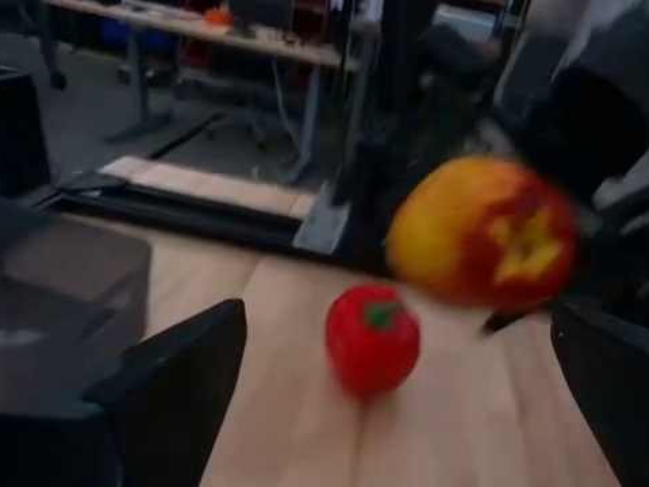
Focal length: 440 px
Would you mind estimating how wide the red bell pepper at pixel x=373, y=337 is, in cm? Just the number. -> 7.5
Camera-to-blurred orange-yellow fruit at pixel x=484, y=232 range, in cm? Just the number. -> 17.6
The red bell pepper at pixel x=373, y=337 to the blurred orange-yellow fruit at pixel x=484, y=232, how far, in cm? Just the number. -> 17.5
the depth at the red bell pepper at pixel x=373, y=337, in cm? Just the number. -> 32.9
